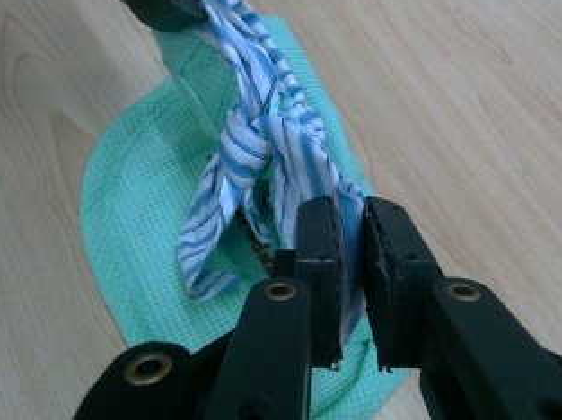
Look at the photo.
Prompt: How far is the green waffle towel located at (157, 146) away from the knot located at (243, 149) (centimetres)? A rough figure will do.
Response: 10

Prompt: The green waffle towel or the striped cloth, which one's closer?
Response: striped cloth

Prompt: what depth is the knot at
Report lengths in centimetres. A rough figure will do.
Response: 11

